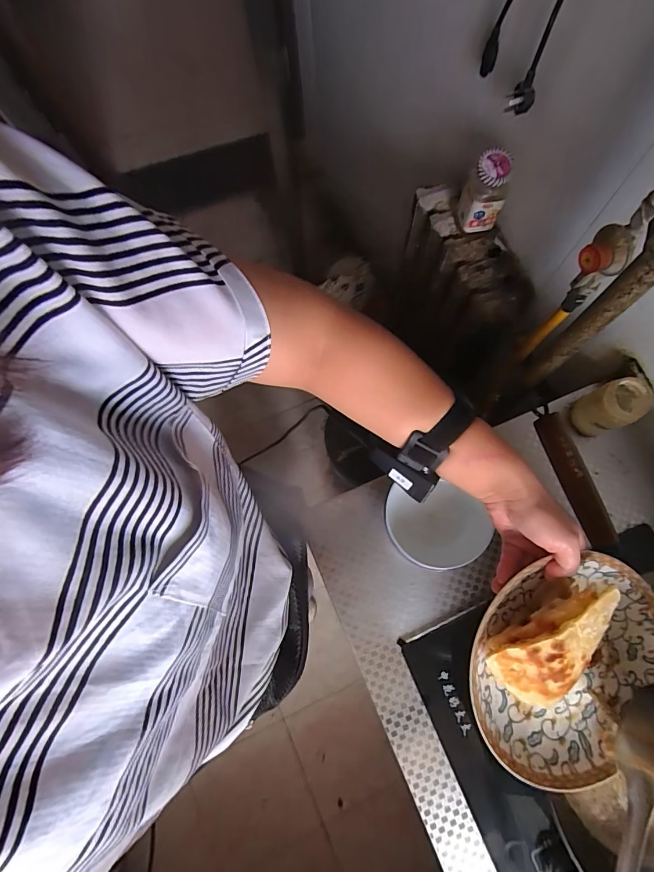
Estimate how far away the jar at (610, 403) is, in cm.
58.9
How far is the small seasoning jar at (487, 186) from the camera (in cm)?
69.5
